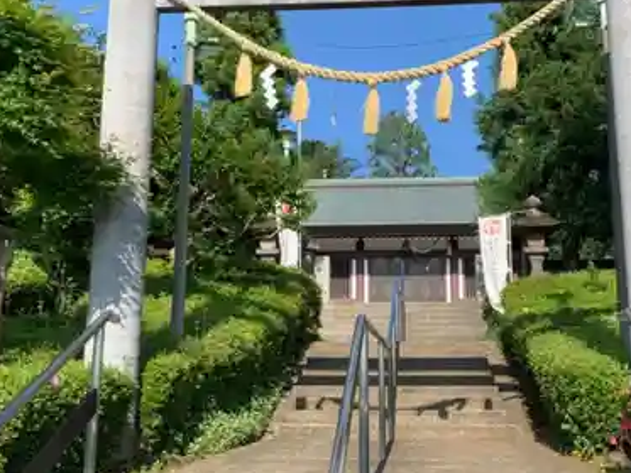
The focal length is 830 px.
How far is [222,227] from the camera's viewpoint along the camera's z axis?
10.7 meters

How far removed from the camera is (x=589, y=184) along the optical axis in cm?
1092

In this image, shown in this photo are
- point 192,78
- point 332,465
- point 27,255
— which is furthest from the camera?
point 27,255

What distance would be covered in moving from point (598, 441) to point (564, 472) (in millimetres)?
284

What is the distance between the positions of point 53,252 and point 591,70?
7.62m

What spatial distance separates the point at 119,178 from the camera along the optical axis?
17.7 ft

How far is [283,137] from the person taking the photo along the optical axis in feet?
57.4

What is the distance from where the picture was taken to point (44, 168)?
519 centimetres

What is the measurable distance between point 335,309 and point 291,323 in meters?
7.07

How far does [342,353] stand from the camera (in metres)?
10.2

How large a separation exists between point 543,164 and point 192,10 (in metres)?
7.05

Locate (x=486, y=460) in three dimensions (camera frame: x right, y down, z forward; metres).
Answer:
(1.11, 1.45, 5.35)

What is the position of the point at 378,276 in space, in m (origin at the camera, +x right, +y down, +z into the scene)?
(1.66, 1.05, 21.94)

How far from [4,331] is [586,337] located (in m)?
4.72

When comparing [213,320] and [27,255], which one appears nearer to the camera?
[213,320]

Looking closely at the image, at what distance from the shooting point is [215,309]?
7.92 meters

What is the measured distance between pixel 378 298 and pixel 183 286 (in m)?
15.3

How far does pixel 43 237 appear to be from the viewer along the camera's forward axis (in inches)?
234

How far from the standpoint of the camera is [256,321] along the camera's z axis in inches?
297

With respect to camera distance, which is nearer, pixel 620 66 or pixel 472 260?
pixel 620 66

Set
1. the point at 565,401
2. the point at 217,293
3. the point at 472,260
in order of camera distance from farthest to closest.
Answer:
1. the point at 472,260
2. the point at 217,293
3. the point at 565,401

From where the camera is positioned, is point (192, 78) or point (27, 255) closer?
point (192, 78)

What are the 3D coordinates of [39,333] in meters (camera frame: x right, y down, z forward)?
(-2.25, 0.80, 6.89)
